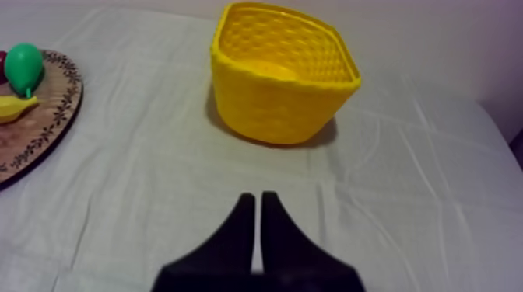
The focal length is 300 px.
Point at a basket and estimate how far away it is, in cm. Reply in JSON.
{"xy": [260, 45], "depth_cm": 48.2}
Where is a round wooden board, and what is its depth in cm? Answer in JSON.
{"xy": [31, 136], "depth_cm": 28.0}
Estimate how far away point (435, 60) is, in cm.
63.6
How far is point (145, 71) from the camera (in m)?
0.421
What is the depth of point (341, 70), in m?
0.397
